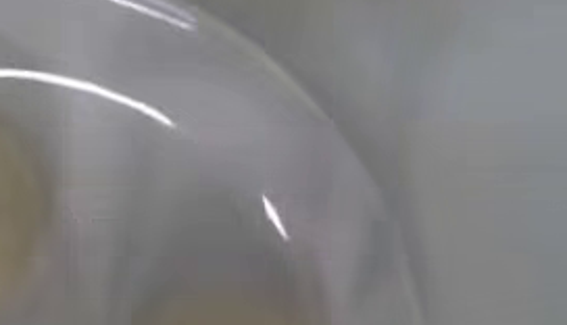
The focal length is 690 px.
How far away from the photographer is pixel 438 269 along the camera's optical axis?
287 millimetres

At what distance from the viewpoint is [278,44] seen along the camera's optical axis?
0.295m

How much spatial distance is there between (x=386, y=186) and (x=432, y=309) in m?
0.053

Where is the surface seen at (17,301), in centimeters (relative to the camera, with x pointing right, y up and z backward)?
(-9.9, -5.1, -24.4)

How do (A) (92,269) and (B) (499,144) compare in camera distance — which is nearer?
(A) (92,269)

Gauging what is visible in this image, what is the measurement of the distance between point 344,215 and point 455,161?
58mm

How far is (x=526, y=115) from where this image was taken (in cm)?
31.3

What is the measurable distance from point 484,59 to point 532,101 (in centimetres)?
2.7

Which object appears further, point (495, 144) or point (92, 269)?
point (495, 144)

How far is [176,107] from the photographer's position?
274mm

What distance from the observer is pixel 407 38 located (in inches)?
12.18

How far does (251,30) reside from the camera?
294 mm

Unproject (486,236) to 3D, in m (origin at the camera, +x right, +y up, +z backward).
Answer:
(0.083, -0.031, -0.296)

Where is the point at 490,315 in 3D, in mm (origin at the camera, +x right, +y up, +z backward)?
(84, -63, -288)

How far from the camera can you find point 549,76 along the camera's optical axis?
32.0 centimetres

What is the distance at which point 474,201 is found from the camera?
0.299 m

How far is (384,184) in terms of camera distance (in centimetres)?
29.1

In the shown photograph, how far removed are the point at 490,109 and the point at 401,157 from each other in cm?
4.6

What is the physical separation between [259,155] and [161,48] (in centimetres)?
5.7

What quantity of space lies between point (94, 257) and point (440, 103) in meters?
0.158
